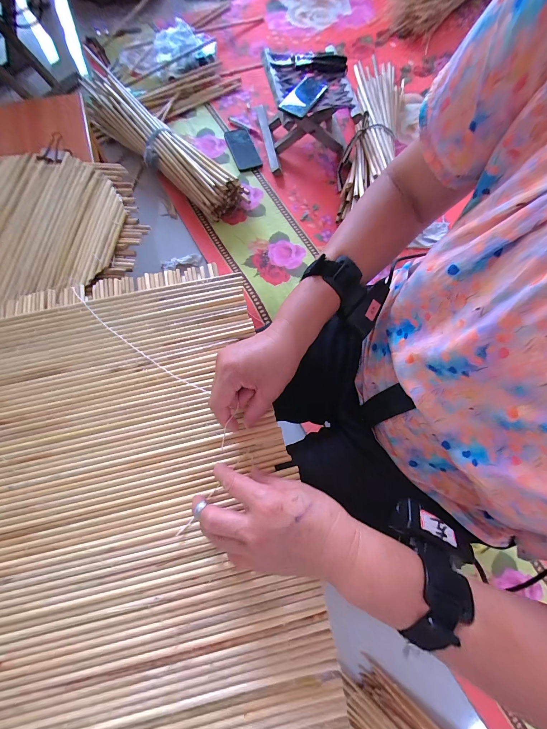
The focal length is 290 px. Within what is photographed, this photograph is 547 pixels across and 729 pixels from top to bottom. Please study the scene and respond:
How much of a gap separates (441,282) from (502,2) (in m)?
0.168

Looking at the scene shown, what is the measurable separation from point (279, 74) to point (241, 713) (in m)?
1.163

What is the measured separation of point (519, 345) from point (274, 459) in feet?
0.806

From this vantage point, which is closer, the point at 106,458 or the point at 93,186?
the point at 106,458

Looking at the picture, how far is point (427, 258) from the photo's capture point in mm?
260

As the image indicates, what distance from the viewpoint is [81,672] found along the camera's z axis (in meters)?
0.271

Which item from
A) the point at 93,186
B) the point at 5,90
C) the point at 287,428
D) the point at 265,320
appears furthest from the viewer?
the point at 5,90

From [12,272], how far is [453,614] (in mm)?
705

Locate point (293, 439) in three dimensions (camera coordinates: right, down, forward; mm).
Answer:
(32, 120, 454)

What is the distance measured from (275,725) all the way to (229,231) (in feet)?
2.912

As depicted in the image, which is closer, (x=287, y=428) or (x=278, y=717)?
(x=278, y=717)

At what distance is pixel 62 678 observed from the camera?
0.269m

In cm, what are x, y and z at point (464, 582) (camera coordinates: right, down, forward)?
(14.9, 17.0, 22.3)

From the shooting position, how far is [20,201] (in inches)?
19.62

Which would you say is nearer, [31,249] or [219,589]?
[219,589]

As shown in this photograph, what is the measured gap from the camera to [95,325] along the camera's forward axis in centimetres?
37.4

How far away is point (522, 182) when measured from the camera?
18.6cm

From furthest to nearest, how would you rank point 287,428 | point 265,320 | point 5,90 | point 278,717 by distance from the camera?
1. point 5,90
2. point 265,320
3. point 287,428
4. point 278,717

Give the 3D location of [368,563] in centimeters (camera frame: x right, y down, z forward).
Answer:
(7.6, 16.0, 23.0)

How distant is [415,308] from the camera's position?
10.80 inches

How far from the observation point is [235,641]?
27.9cm

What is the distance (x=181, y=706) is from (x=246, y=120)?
123.9 centimetres

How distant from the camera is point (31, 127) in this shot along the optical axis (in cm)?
54.7
